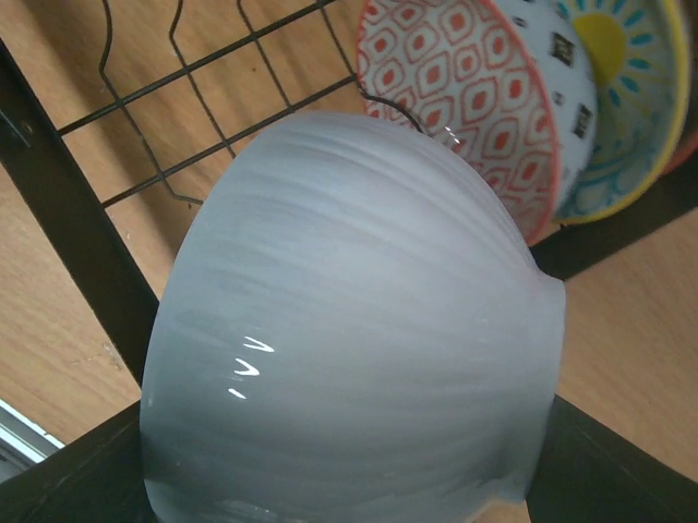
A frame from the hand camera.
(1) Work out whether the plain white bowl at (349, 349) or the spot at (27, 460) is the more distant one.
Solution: spot at (27, 460)
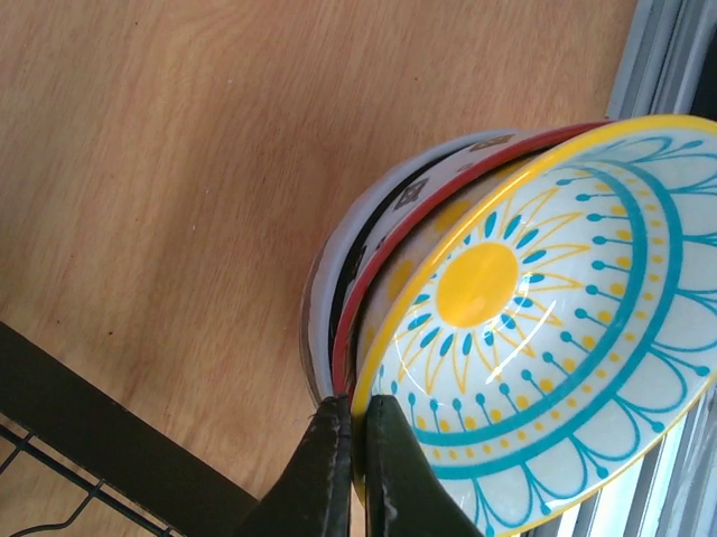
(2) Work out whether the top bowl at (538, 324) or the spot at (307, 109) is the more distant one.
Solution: spot at (307, 109)
